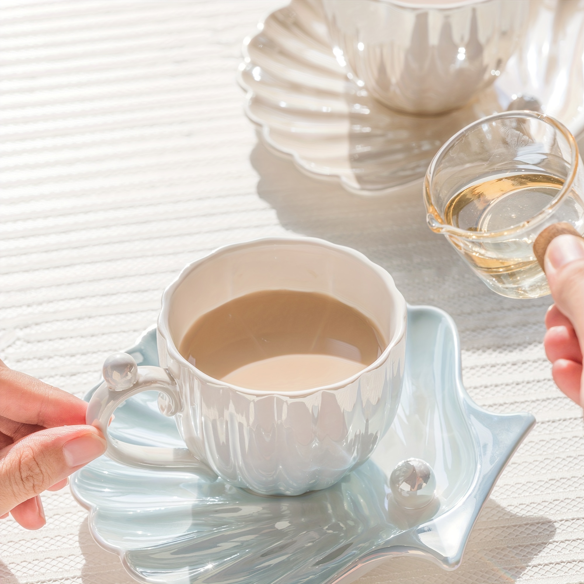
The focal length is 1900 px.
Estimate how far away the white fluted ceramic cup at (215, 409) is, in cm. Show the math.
Edge pixels: (102, 372), (404, 372)
True span ≈ 11.2 cm
Span in the image = 404 - 102 = 302 px
Depth = focal length × true span / span in the image = 1900 × 11.2 / 302 = 70.5 cm
